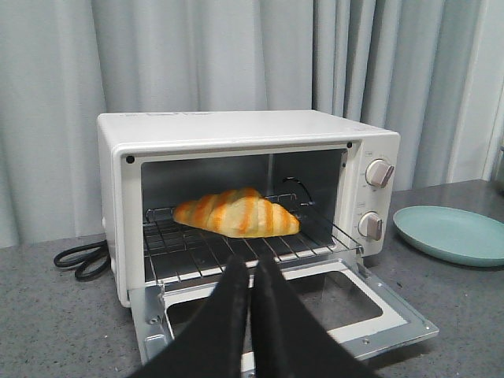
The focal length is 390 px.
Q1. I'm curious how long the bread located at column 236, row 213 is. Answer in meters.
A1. 0.146

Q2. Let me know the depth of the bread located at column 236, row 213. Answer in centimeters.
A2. 44.9

